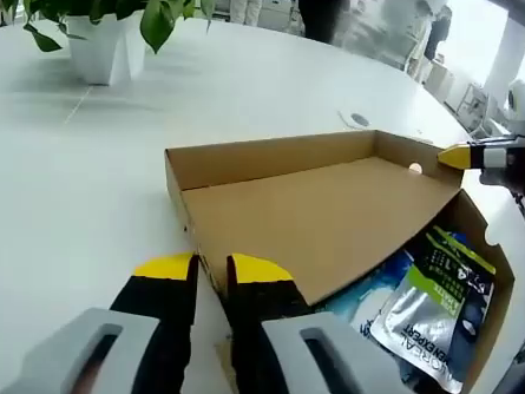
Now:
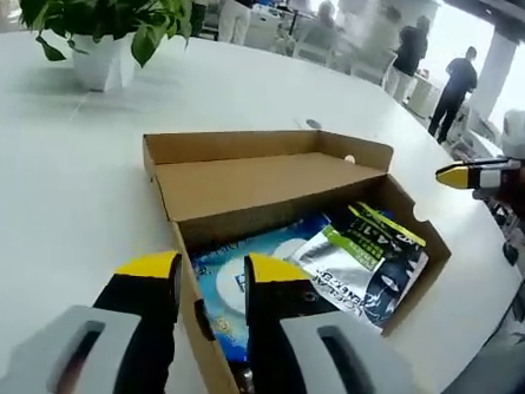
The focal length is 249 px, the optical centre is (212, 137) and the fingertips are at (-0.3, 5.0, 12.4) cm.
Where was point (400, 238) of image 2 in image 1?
[476, 269]
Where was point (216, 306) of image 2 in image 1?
out of view
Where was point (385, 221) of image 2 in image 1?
[460, 248]
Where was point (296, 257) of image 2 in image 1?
[381, 316]
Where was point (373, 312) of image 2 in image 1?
[455, 367]
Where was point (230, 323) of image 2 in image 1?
out of view
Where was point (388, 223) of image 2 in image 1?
[463, 250]
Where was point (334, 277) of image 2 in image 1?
[421, 334]
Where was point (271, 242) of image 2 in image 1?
[353, 301]
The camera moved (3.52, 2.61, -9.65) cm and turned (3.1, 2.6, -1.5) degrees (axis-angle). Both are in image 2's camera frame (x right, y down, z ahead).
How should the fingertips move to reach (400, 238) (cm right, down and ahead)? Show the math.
Same point in image 1: (476, 269)
Lens distortion: too large to triangulate
Depth by eye: about 20.9 cm
Right of the camera: about 21.7 cm
Down from the camera: about 11.7 cm
From the fingertips = (right, down, depth) - fingertips = (21.7, 11.7, 20.9) - (-0.3, 5.0, 12.4) = (22.0, 6.7, 8.5) cm
Between the fingers? no
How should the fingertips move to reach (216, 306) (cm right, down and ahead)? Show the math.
Same point in image 1: out of view, so can't triangulate
Depth by eye: about 17.0 cm
Right of the camera: about 0.3 cm
Down from the camera: about 13.7 cm
From the fingertips = (right, down, depth) - fingertips = (0.3, 13.7, 17.0) - (-0.3, 5.0, 12.4) = (0.6, 8.7, 4.6) cm
Between the fingers? no
